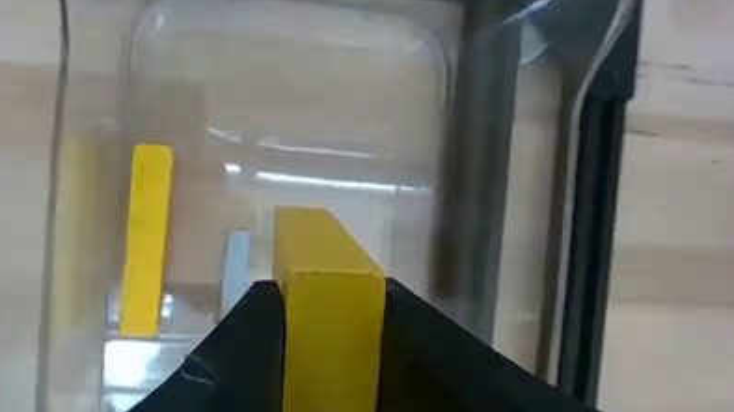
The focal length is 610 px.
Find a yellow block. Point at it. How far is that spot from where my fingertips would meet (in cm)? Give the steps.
Where the fingertips would meet: pixel (336, 310), depth ≈ 10.9 cm
Yellow block: pixel (328, 315), depth ≈ 9.0 cm
Forward = object depth - fingertip depth = 9.0 - 10.9 = -1.9 cm
Right of the fingertips ≈ -0.3 cm
Down from the fingertips ≈ -0.2 cm
Straight-line distance = √(forward² + right² + down²) = √((-1.9)² + (-0.3)² + (-0.2)²) = 1.9 cm
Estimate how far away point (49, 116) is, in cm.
25.9
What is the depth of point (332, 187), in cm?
27.9
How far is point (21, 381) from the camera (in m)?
0.261
